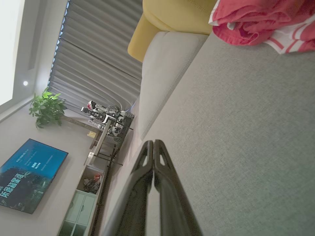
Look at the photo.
- farther object (point <107, 49> | point <201, 197>): point <107, 49>
- distance camera to the garment @ <272, 24> (centimeters): 18
- point <185, 132> camera depth (centimeters): 31
- point <37, 223> distance from lens (centimeters): 196
- point <75, 113> camera range (centimeters): 402
- less depth (point <91, 99> vs point <22, 122>): point <22, 122>
- spatial distance point <75, 113> to the garment @ <272, 24> (centimeters): 441
